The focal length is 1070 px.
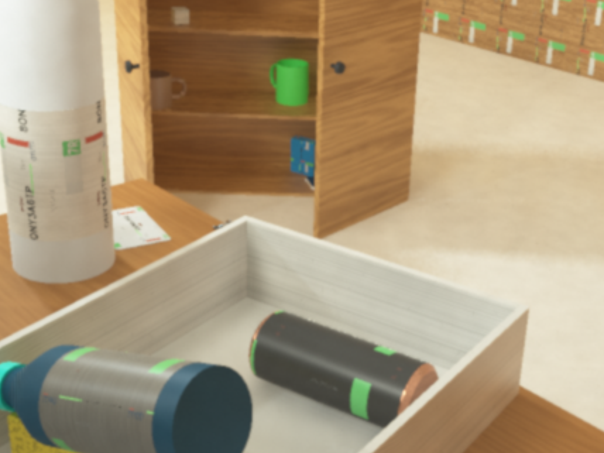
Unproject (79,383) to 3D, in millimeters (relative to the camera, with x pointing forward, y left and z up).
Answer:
(610, 123, -87)

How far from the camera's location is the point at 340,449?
729 mm

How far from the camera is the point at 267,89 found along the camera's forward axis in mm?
2784

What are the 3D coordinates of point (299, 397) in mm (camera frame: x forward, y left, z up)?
(786, 1, -125)

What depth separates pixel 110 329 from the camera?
791 mm

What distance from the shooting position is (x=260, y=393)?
31.14 inches

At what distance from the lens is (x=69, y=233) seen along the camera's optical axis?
0.932 m

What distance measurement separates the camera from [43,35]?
85.9cm

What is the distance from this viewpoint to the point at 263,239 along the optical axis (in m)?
0.892

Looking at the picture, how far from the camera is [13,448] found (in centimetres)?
70.1

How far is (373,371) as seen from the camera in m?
0.731
